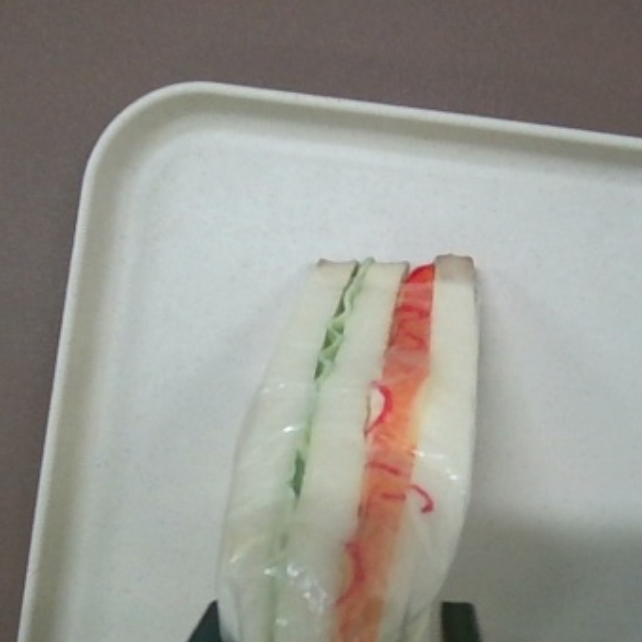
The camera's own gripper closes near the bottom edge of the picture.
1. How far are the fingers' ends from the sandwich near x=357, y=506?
4.4 centimeters
